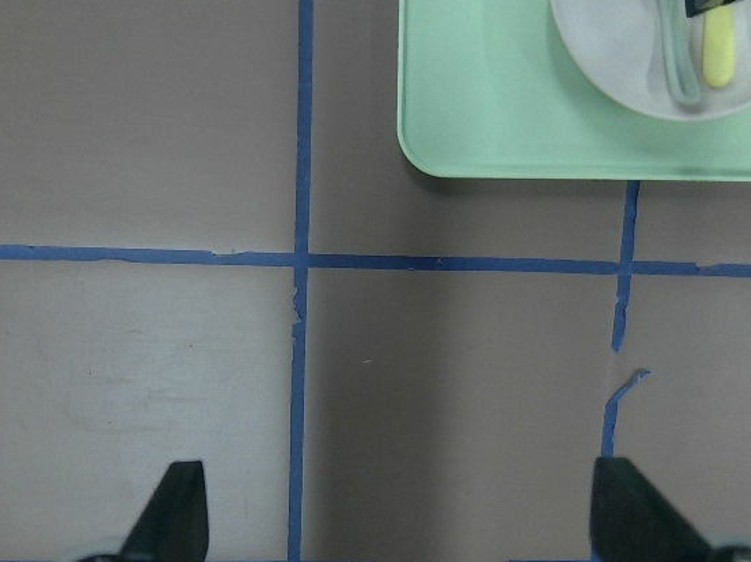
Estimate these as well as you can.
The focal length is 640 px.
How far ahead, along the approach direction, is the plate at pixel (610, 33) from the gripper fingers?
Around 0.322 metres forward.
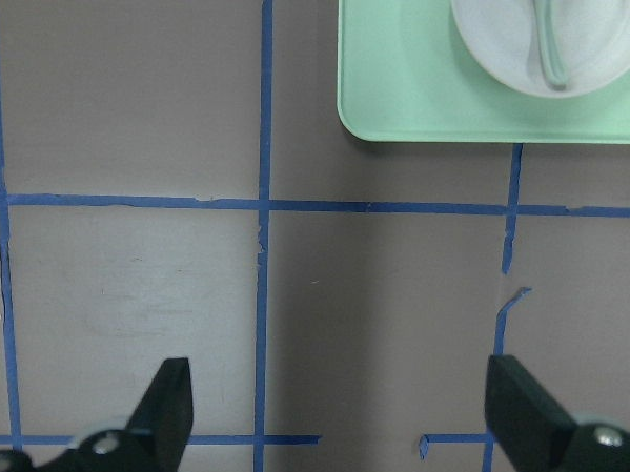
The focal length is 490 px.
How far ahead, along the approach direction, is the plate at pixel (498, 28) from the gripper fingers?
Around 0.323 metres forward.
